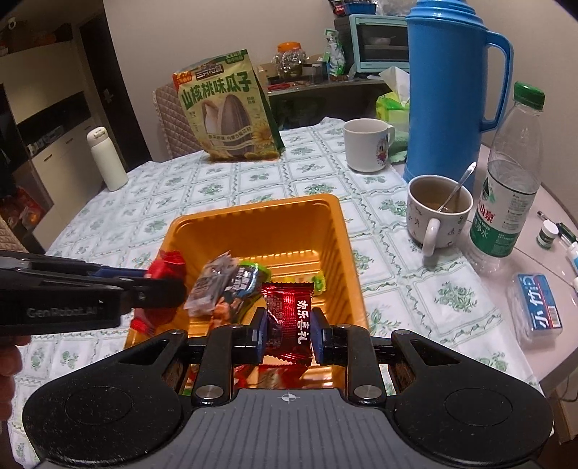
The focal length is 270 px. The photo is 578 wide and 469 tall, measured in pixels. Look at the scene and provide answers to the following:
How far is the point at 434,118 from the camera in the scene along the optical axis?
312 millimetres

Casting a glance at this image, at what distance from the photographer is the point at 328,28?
3.206 ft

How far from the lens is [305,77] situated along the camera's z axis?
0.99m

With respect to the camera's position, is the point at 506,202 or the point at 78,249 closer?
the point at 506,202

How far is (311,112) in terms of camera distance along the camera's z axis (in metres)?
1.30

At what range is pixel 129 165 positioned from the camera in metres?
2.89

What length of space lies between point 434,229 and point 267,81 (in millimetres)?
1149

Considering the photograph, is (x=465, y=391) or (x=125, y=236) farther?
(x=125, y=236)

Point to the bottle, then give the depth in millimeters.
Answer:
[513,173], 181 millimeters

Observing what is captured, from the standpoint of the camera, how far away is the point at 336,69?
1084mm

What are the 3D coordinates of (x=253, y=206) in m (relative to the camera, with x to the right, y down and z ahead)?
(-0.042, -0.054, 0.327)

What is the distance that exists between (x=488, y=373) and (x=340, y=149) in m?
0.56

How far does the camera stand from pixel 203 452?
38 mm

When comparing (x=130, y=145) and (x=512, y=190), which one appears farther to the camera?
(x=130, y=145)

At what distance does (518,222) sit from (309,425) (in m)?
0.29

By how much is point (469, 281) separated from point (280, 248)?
23.9cm

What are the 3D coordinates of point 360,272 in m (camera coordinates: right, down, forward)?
(0.084, 0.027, 0.308)

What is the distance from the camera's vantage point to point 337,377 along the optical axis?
21.4 cm
